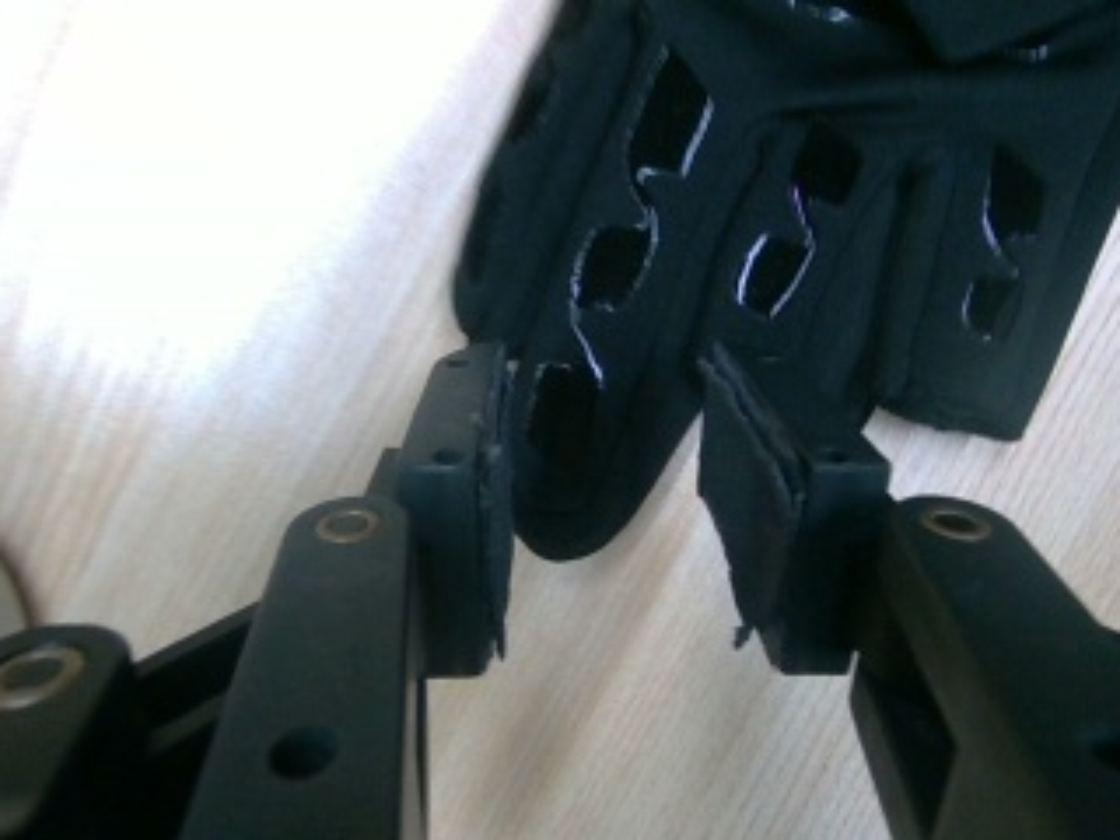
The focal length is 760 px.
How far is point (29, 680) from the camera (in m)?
0.057
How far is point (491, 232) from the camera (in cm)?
11.9
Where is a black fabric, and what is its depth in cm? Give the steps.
Pixel: (806, 183)
Opposite edges: (456, 280), (1083, 280)
Apparent size = 1083 - 456 = 627 px
Actual size ≈ 10.0 cm
Distance = focal length * actual size / apparent size = 760 * 10.0 / 627 = 12.1 cm
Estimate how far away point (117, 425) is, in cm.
12.9
